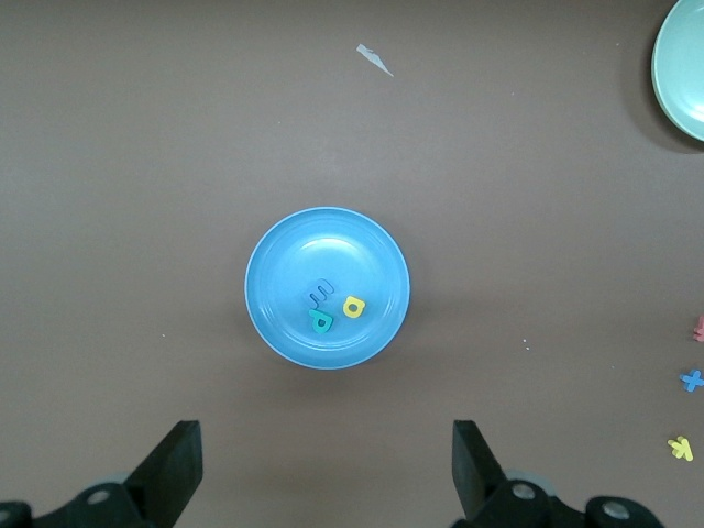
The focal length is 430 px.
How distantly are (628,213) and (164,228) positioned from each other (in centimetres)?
58.1

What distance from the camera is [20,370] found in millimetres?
542

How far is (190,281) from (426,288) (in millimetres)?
296

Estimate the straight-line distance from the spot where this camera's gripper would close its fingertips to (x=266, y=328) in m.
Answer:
0.370

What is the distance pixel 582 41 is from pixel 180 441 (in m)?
0.597

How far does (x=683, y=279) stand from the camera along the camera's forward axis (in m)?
0.542

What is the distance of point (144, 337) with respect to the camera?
0.540m

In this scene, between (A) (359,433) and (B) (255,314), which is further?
(A) (359,433)

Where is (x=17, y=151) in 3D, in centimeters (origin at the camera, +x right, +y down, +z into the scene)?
(-41.1, -14.3, 51.3)

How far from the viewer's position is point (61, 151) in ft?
1.685

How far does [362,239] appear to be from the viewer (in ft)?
1.714

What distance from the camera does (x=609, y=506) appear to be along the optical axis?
9.7cm

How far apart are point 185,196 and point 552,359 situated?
510 mm

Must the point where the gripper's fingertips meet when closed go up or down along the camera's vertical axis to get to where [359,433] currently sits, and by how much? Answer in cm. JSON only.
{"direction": "down", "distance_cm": 15.4}

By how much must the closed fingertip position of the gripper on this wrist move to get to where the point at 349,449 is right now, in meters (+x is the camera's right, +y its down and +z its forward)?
(0.002, 0.175, 0.395)

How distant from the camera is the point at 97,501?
10.1cm

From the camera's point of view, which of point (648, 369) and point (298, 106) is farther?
point (648, 369)

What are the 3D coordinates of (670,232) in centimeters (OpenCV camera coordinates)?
(39.9, -4.6, 53.5)

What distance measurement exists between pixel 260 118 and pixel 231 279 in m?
0.201

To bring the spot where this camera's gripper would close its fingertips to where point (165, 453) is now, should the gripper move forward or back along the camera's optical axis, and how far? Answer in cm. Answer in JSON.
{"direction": "back", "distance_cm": 4.0}

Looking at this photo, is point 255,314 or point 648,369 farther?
point 648,369

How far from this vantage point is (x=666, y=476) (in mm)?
571

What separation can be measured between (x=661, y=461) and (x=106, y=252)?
0.776 m

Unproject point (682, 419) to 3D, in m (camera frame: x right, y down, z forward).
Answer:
(0.436, 0.201, 0.563)

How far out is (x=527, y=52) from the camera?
1.670 feet
